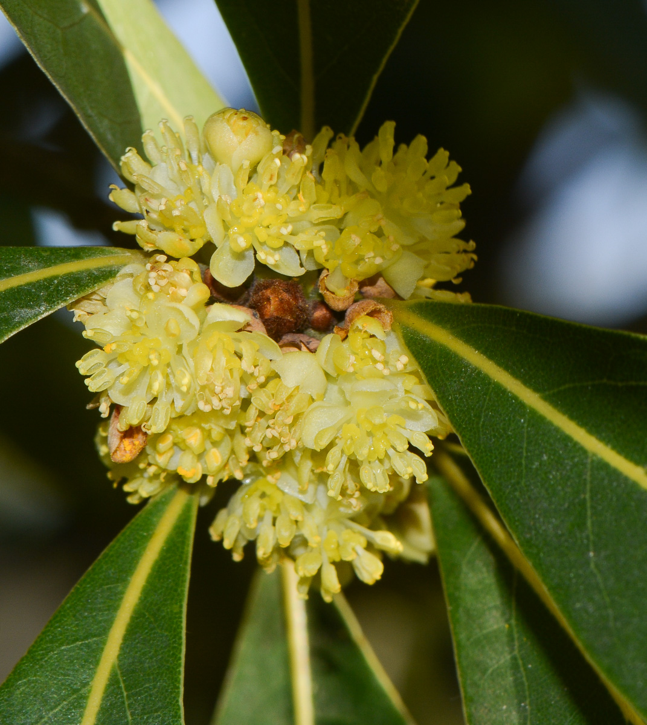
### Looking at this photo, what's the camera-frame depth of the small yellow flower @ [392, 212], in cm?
7.0 centimetres.

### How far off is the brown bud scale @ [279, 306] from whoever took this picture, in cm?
7.1 centimetres.

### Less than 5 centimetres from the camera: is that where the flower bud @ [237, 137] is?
No.

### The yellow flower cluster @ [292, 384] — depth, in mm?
67 millimetres.

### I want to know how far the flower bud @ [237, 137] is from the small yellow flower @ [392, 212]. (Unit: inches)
0.4 inches.

